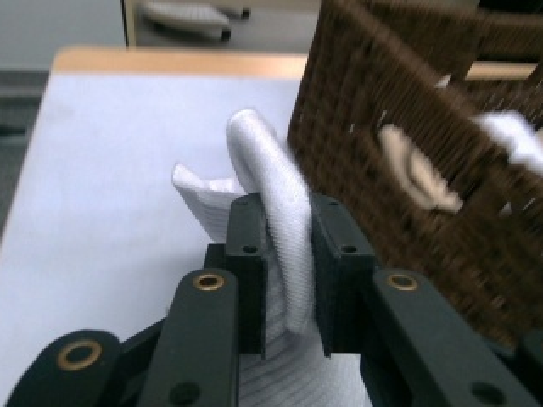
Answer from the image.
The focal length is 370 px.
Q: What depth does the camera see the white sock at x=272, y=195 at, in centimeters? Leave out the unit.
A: 10.0
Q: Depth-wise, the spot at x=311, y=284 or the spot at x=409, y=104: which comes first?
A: spot at x=311, y=284
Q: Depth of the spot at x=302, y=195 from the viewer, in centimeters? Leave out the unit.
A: 10.2
